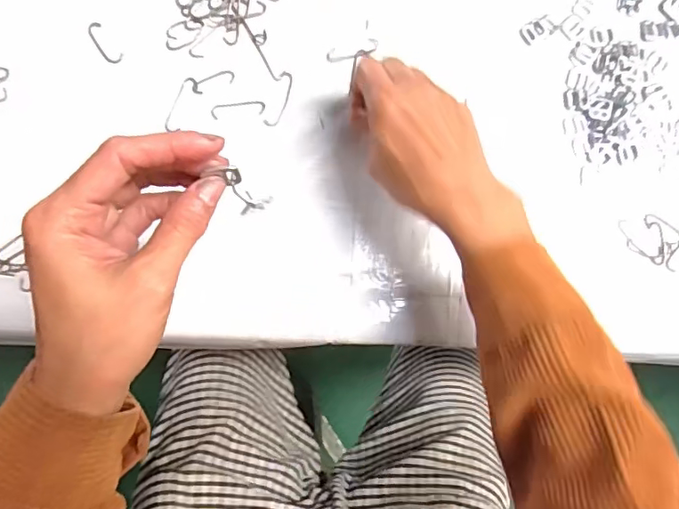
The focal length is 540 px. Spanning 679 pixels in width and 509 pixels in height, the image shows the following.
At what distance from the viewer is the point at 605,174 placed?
422 millimetres

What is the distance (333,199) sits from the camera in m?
0.40

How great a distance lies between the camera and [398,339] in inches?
15.51

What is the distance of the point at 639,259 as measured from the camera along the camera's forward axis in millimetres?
420

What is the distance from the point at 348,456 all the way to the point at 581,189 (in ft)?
1.11

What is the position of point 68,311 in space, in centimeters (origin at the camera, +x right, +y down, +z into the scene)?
(-10.7, 2.3, 21.4)

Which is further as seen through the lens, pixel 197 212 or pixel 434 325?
pixel 434 325

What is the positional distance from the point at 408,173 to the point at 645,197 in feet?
0.74

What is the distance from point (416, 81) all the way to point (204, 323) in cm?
21.7

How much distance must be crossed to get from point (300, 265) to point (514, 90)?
0.22m

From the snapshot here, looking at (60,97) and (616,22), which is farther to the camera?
(616,22)

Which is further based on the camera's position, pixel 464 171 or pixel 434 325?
pixel 434 325

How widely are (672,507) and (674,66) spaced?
1.134 ft

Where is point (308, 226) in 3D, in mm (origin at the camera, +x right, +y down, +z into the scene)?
(-23, -20, 396)

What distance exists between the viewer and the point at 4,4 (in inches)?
15.83

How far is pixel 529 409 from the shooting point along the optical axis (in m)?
0.29

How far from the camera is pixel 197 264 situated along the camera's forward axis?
0.38 metres

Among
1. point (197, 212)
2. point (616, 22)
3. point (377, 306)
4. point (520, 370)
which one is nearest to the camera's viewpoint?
point (197, 212)

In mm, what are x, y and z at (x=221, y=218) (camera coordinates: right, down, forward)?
(-83, -25, 381)

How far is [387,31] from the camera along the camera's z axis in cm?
42.0

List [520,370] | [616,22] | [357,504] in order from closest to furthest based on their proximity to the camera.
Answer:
[520,370], [616,22], [357,504]

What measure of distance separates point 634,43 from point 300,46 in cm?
26.8

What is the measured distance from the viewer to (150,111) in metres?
0.40
